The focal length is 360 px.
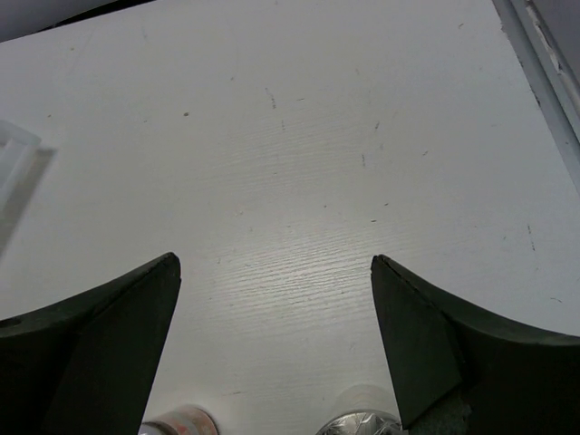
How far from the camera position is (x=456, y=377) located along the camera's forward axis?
7.4 cm

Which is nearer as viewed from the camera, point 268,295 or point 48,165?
point 268,295

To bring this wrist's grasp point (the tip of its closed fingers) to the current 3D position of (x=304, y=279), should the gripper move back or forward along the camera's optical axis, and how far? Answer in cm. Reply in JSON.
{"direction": "forward", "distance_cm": 20.0}

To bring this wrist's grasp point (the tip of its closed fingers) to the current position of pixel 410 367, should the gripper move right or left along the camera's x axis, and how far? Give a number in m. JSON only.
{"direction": "right", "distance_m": 0.041}

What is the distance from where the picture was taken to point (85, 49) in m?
0.514

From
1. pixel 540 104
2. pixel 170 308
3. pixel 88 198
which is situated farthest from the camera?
pixel 88 198

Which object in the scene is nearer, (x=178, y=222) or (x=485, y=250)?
(x=485, y=250)

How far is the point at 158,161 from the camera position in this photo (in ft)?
1.399

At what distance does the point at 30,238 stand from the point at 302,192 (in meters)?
0.334

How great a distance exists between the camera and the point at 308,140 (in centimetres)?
39.8

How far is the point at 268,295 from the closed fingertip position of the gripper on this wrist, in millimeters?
209

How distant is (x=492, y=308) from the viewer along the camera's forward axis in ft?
1.019

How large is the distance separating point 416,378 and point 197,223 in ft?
1.072

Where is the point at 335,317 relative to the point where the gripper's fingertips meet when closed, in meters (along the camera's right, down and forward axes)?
(0.049, 0.072, 0.183)

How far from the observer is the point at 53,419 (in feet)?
0.238

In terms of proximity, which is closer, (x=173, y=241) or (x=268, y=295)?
(x=268, y=295)

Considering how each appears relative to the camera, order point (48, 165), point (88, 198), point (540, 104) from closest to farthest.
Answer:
1. point (540, 104)
2. point (88, 198)
3. point (48, 165)

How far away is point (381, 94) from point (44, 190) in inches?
16.88

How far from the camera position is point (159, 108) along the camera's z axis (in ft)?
1.487

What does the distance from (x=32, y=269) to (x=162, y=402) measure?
8.95 inches

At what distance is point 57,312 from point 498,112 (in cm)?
41.8

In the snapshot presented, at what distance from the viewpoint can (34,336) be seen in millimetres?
66

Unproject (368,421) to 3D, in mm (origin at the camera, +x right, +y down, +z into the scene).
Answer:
(37, 95, 168)

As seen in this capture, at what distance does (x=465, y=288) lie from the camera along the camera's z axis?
1.049 ft

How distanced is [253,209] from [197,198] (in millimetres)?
68

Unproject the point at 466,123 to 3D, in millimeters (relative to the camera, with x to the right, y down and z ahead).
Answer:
(185, -104, 371)

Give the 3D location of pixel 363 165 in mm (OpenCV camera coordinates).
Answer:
(78, -61, 376)
